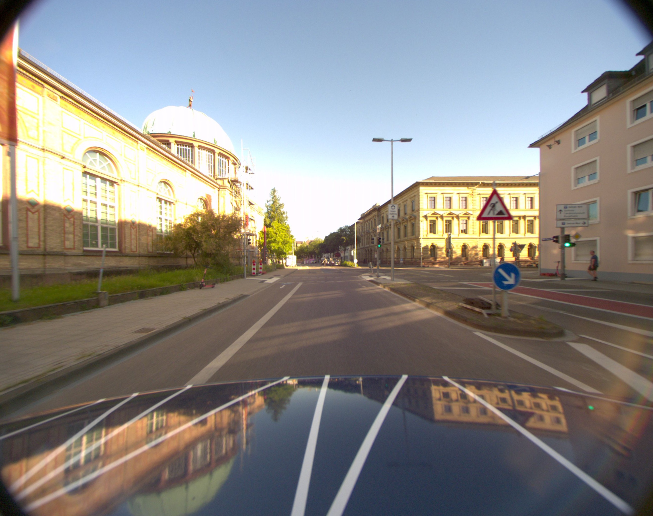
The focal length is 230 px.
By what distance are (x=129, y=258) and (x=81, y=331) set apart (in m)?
11.9

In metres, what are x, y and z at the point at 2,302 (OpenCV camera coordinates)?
(-7.37, 0.96, 5.20)

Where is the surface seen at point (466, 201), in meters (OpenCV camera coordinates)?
(27.04, -11.44, 44.73)

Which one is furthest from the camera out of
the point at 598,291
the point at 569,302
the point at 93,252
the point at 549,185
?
the point at 549,185

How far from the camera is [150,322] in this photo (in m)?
5.98

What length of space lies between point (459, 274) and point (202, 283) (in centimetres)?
2158

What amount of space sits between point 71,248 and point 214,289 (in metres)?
7.00

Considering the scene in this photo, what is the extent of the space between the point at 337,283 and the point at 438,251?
35.9m

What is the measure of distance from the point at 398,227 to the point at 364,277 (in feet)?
129

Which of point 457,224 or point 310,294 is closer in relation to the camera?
point 310,294

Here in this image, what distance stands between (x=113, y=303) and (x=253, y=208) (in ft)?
97.4

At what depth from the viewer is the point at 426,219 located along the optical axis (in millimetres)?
44348

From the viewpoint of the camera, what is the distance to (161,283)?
1076cm

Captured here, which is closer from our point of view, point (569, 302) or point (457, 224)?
point (569, 302)

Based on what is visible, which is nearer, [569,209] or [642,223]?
[642,223]

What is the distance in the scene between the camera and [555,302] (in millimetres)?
8231

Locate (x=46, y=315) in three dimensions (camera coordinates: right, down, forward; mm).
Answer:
(-7059, 1386, 5766)

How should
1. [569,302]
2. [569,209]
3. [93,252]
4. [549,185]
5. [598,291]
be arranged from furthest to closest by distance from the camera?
[549,185] → [569,209] → [93,252] → [598,291] → [569,302]

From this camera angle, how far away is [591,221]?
51.2 ft

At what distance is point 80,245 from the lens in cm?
1183

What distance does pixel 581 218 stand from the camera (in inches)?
595

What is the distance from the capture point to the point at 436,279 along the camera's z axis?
1668cm

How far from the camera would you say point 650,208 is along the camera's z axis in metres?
12.7
